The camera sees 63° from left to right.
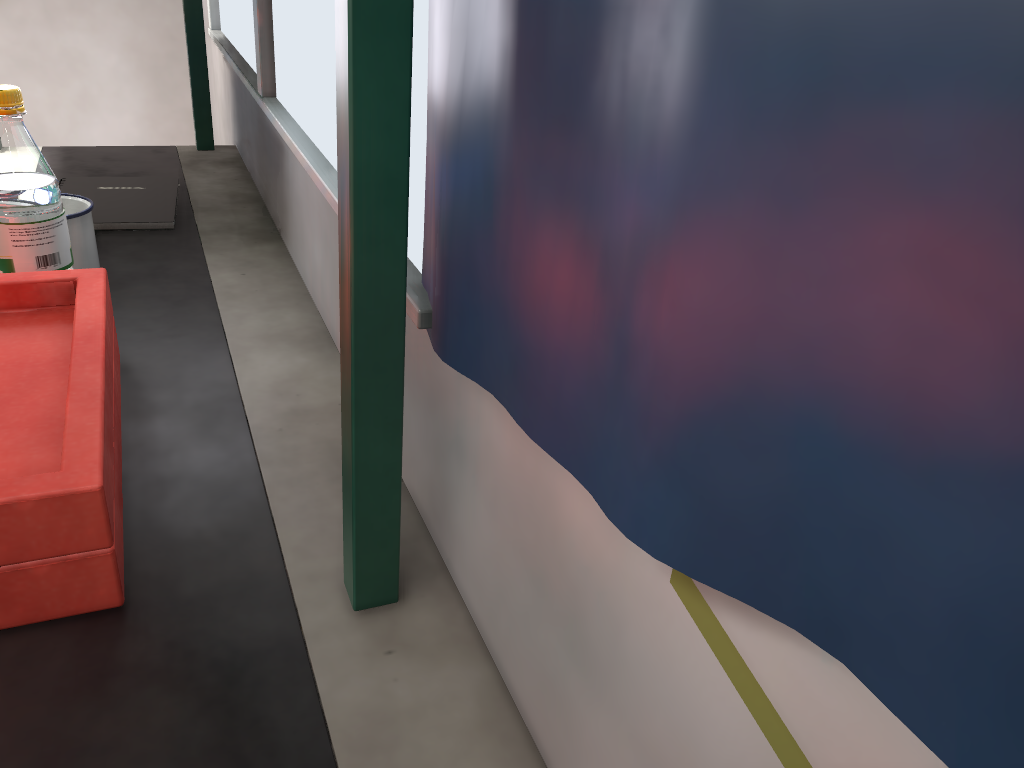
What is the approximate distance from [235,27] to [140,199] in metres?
0.314

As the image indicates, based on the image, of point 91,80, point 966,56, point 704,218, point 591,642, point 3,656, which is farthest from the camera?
point 91,80

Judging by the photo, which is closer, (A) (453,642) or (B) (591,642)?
(B) (591,642)

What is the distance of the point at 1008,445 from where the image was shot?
5.94 inches

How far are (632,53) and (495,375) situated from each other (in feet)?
0.568

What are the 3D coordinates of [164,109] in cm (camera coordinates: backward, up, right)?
(-201.8, 66.2, -83.8)

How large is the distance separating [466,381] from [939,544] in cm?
31.5

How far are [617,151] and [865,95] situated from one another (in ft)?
0.347

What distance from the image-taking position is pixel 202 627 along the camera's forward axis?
47.5cm

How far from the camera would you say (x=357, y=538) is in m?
0.470

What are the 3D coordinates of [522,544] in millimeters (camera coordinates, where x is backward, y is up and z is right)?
(-411, -79, 5)

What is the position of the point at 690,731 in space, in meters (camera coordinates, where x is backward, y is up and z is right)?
(-0.286, -0.119, 0.061)

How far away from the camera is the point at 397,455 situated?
454mm

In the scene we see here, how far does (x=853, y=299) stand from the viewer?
0.184 meters

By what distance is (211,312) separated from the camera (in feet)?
2.776

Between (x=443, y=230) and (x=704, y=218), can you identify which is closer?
(x=704, y=218)

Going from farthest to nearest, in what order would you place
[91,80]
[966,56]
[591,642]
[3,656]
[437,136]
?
[91,80], [3,656], [437,136], [591,642], [966,56]

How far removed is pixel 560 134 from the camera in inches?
11.88

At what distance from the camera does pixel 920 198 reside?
6.46 inches

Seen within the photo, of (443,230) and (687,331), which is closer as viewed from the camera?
(687,331)

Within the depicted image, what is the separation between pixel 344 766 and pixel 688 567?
0.798ft

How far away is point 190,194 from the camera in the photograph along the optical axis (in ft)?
3.890

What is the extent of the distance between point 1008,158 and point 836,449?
0.074 metres
